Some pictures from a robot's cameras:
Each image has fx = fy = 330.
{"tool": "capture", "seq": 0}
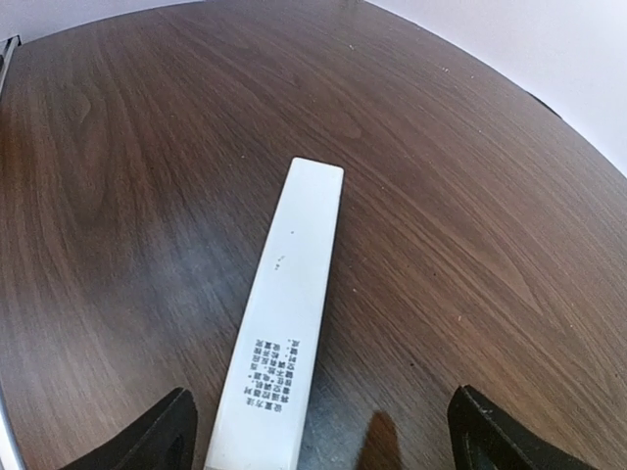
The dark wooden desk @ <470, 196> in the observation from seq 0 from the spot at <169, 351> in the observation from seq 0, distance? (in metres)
That's roughly 0.22 meters.
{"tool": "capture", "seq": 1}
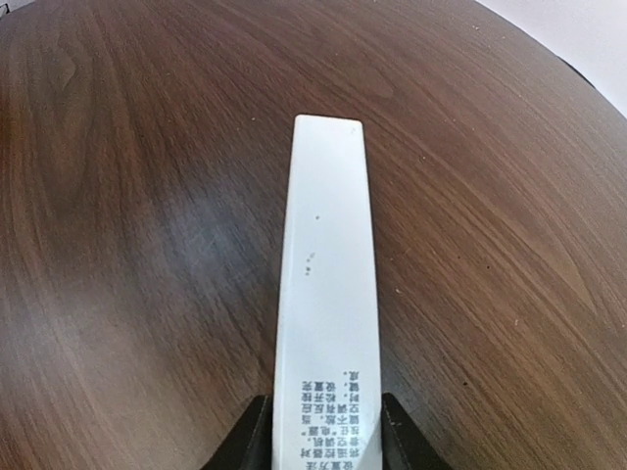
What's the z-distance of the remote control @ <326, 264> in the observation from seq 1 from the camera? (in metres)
The remote control @ <326, 264> in the observation from seq 1 sits about 0.10 meters away.
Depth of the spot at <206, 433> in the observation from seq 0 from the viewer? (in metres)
The depth is 0.11 meters.
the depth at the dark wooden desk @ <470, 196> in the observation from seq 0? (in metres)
Its depth is about 0.23 meters.
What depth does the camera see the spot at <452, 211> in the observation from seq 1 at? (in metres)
The spot at <452, 211> in the observation from seq 1 sits about 0.15 meters away.
